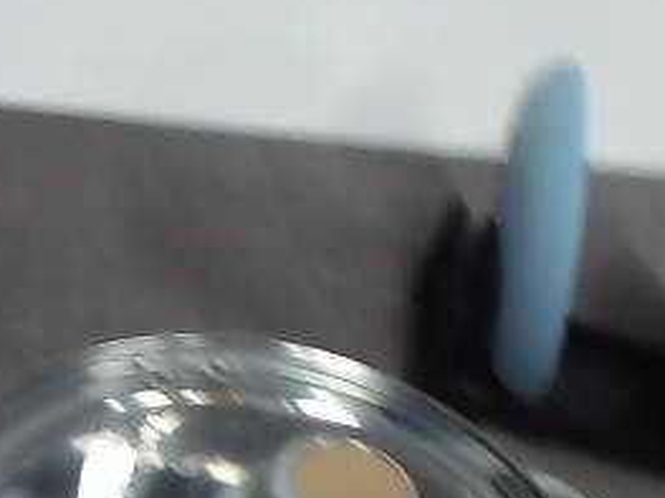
Input: What depth does the camera see the spot at pixel column 236, row 286 at? Roughly is fine.
Output: 729 mm.
Input: How far back from the lens is the spot at pixel column 400, row 203? Roughly is fine.
Output: 878 mm.
Input: Which is nearer in depth, the spot at pixel column 661, row 309 or the spot at pixel column 519, row 271?
Output: The spot at pixel column 519, row 271.
Input: Let me know whether the spot at pixel column 388, row 294 is farther from the camera than 1000 mm.
Output: No.
Input: Looking at this photo, is the spot at pixel column 26, row 44 or the spot at pixel column 448, row 332 farther from where the picture was taken?
Output: The spot at pixel column 26, row 44.
